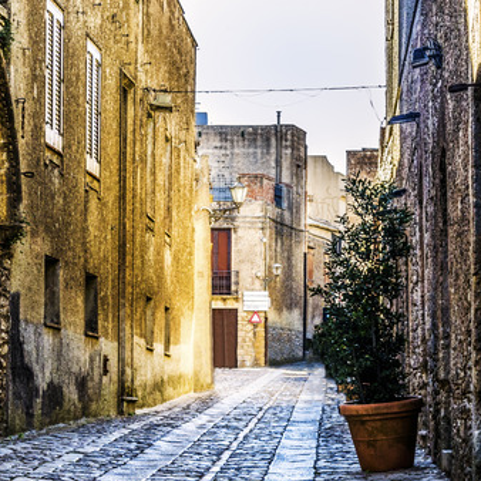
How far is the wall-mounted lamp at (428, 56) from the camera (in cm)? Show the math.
Edges: (411, 54), (442, 54)
Actual size ≈ 30.8 cm
Size in pixels = 442 − 411 = 31 px
Focal length ≈ 1280 px
Distance from the camera = focal length × actual size / size in pixels = 1280 × 30.8 / 31 = 1271.7 cm
